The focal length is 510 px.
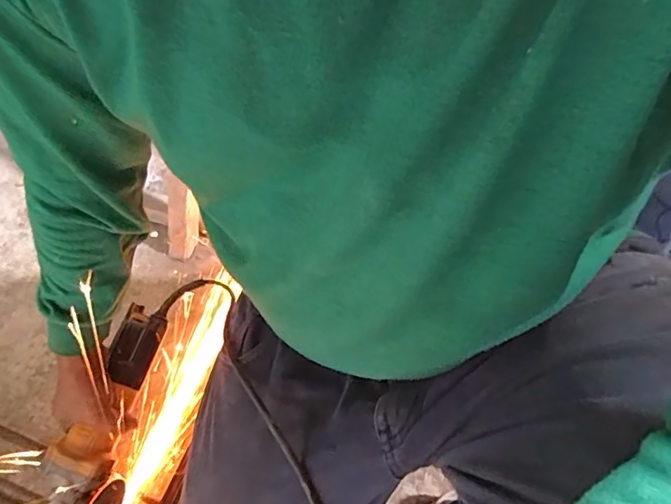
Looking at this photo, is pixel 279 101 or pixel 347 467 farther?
pixel 347 467

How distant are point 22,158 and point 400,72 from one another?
32.5 centimetres

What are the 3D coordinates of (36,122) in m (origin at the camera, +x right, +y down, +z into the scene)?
(-0.206, -0.088, 0.345)

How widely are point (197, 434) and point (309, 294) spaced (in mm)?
256

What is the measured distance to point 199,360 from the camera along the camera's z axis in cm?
73.7

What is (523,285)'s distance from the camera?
10.30 inches

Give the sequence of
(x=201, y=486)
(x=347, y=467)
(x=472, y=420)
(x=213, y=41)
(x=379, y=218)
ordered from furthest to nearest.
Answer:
(x=201, y=486) > (x=347, y=467) > (x=472, y=420) > (x=379, y=218) > (x=213, y=41)

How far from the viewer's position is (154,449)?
656 millimetres

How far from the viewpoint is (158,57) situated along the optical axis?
226 millimetres

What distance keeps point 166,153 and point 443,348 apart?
0.636 feet

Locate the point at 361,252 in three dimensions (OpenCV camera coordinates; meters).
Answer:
(0.012, 0.000, 0.261)

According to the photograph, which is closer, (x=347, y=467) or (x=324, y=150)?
(x=324, y=150)

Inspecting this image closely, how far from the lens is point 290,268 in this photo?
30.1 centimetres

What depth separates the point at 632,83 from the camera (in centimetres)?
17.2

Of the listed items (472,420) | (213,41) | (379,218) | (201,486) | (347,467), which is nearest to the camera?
(213,41)

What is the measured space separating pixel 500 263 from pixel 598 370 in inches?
3.68

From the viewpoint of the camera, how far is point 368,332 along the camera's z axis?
0.313 metres

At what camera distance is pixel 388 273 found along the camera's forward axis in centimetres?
26.5

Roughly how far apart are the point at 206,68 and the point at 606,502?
0.221m

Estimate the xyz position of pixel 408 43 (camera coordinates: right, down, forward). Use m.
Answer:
(0.026, -0.076, 0.196)

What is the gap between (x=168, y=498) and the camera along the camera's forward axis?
24.36 inches

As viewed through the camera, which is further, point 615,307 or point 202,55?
point 615,307

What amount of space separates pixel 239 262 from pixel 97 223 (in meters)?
0.182
